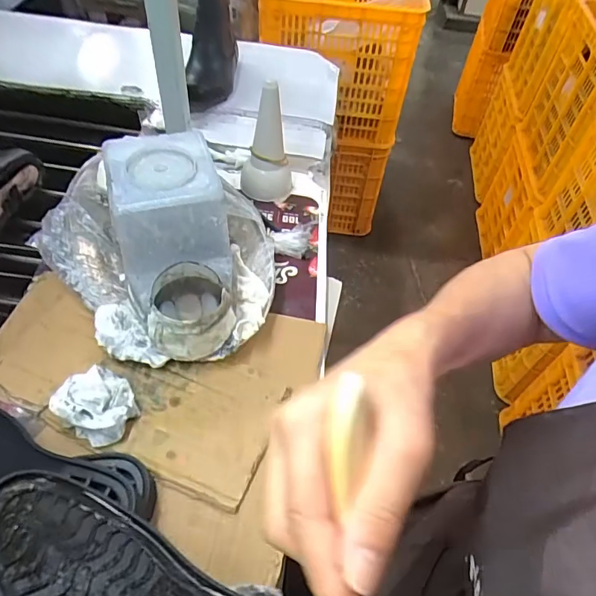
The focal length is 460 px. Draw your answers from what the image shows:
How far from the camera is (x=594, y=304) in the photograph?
29.8cm

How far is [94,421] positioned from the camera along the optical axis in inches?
14.72

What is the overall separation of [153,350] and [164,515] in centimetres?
14.0

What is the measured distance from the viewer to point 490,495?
0.246 meters

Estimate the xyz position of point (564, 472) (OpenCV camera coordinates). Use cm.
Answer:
(12.1, 7.9, 20.9)

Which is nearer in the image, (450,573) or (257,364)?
(450,573)

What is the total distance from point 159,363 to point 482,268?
0.291 m

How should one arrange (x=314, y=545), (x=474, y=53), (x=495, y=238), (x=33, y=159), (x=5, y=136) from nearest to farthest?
(x=314, y=545) < (x=33, y=159) < (x=5, y=136) < (x=495, y=238) < (x=474, y=53)

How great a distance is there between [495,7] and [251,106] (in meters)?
1.357

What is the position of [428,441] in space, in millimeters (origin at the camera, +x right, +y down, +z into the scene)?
(55, 60, 194)

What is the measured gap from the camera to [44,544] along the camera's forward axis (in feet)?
0.771

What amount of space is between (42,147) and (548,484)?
838 millimetres

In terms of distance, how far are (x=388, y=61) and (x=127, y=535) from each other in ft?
4.066

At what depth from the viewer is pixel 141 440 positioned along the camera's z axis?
1.281 ft

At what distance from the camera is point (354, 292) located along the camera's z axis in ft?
5.058

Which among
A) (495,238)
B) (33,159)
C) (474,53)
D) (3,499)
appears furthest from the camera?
(474,53)

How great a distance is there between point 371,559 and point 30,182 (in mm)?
671

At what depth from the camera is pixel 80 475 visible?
12.96 inches

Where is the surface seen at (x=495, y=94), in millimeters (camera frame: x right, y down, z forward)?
(785, -806, 1835)

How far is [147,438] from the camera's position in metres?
0.392

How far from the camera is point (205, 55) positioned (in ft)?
2.589

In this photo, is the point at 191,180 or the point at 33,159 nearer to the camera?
the point at 191,180
